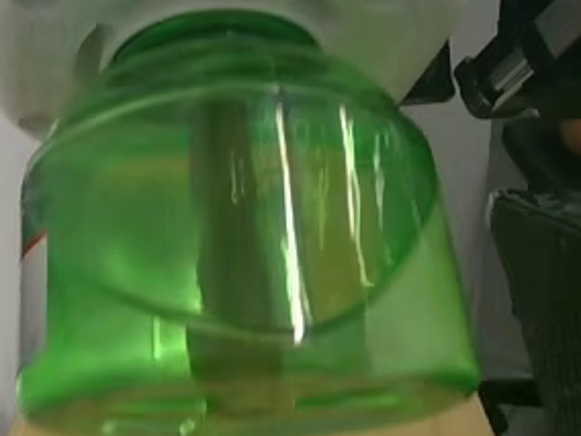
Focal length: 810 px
> Find the distance between point (455, 303) and the camera.
(a) 8.5 centimeters
(b) 4.0 centimeters
a
> I want to know how far point (127, 17) is from point (303, 279).
(a) 5.5 centimeters
(b) 3.3 centimeters
b
> Find the depth of point (127, 17).
(a) 8.4 centimeters
(b) 13.2 centimeters
a
> From the camera, how far is point (303, 279)?
(a) 8.0 centimeters
(b) 3.7 centimeters
a
